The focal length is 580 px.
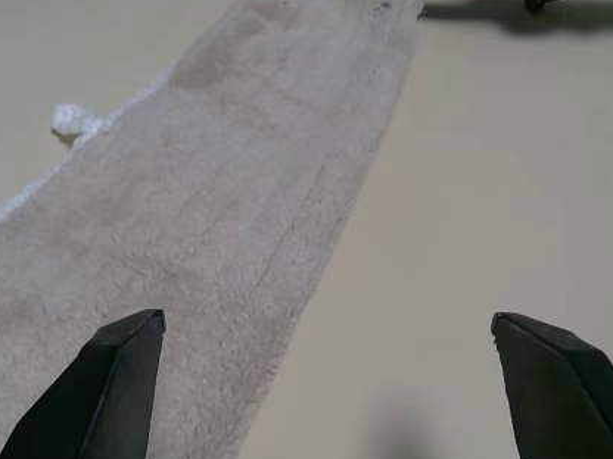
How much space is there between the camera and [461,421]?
172mm

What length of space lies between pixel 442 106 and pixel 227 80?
4.48 inches

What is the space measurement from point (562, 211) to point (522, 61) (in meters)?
0.143

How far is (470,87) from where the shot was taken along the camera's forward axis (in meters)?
0.329

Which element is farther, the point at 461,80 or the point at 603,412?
the point at 461,80

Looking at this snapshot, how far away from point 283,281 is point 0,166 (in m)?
0.140

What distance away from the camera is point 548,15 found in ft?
1.360

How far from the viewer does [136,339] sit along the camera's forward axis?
0.332 feet

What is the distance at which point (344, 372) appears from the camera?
0.597 feet

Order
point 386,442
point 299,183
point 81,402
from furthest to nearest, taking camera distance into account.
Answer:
point 299,183 > point 386,442 > point 81,402

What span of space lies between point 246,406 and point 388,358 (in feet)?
0.161

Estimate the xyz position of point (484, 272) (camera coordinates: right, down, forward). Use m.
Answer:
(0.066, 0.017, 0.220)

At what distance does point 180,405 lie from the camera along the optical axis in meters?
0.166

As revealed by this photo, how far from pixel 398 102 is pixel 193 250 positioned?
5.99 inches

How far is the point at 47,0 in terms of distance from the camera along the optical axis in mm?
390

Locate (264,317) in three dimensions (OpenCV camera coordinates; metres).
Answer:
(-0.014, 0.030, 0.192)

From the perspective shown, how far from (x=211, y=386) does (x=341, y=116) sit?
0.166 meters

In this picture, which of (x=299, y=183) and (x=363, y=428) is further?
(x=299, y=183)

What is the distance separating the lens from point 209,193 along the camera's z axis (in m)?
0.240

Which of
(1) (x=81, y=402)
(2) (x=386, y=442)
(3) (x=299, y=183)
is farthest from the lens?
(3) (x=299, y=183)

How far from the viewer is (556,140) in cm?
29.4

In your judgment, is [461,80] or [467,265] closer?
[467,265]

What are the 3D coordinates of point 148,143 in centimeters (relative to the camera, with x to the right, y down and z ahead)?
(-7.3, -3.9, 26.6)
